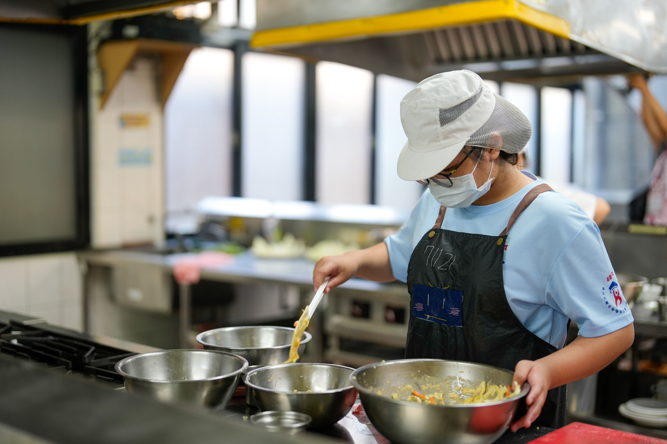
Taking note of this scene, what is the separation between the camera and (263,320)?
427 centimetres

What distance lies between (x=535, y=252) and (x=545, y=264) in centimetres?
4

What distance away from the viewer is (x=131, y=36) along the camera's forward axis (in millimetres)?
3938

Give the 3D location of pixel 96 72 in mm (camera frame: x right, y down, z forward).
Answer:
(-1501, -950, 4117)

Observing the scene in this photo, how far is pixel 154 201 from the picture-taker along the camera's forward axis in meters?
4.53

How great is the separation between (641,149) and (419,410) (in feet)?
21.8

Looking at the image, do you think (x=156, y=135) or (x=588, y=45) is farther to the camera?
(x=156, y=135)

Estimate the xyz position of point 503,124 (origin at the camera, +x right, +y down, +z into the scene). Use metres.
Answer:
(0.41, -0.23, 1.55)

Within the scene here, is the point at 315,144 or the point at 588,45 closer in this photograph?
the point at 588,45

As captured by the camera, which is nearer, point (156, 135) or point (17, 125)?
point (17, 125)

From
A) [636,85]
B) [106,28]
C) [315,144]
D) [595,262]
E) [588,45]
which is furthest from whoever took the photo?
[315,144]

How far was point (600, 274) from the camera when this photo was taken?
1434mm

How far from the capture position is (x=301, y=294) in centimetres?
374

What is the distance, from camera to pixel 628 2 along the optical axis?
8.14 feet

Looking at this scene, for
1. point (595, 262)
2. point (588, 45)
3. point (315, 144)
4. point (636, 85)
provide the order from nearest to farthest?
point (595, 262) < point (588, 45) < point (636, 85) < point (315, 144)

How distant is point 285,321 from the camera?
13.8 ft

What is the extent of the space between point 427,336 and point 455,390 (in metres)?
0.30

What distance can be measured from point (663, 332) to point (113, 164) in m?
3.31

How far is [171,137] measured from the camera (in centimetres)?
489

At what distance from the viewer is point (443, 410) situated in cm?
113

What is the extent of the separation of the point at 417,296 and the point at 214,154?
3.75 m

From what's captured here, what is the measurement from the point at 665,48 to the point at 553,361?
2149 millimetres

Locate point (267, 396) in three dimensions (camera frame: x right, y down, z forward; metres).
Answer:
(-0.13, 0.35, 1.32)
